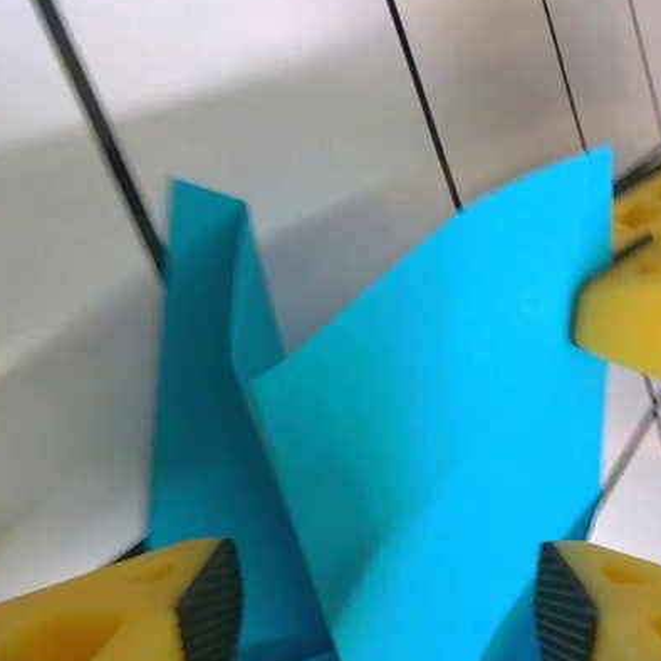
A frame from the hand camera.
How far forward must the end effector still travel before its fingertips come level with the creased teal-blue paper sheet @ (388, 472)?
About 17 mm, forward only.

